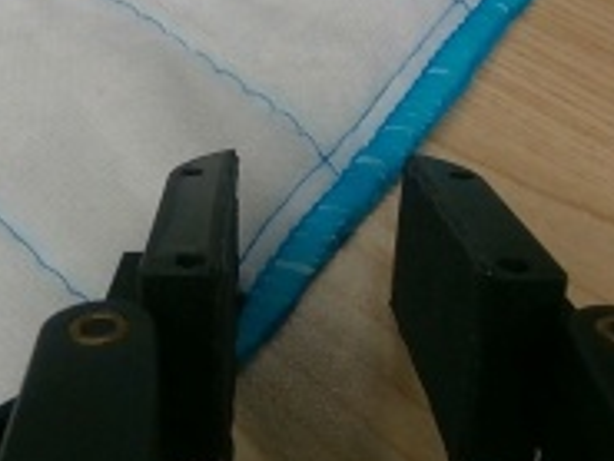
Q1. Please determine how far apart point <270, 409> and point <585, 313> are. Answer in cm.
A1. approx 4.7 cm

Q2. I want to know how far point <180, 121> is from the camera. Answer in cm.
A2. Point <180, 121> sits about 12.4 cm away.

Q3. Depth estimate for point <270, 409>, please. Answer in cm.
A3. About 10.4 cm.

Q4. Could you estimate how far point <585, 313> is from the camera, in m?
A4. Looks like 0.074 m.

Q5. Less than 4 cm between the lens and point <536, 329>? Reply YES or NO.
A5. NO

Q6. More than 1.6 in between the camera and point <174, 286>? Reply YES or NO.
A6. YES

